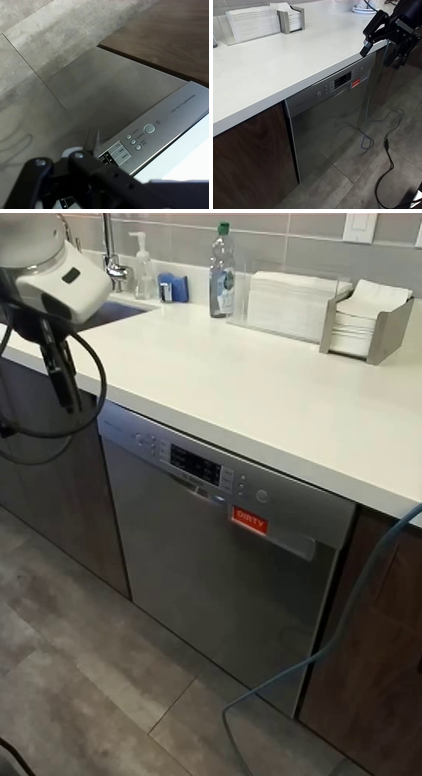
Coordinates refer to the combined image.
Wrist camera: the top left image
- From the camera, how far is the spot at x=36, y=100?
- 80.7 cm
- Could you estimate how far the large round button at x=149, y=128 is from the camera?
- 40.1 cm
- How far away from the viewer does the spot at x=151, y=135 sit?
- 39.0 cm
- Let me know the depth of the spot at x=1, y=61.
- 92.0 cm
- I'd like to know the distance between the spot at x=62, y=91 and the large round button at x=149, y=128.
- 42.4 cm
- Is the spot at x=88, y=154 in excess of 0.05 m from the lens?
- Yes
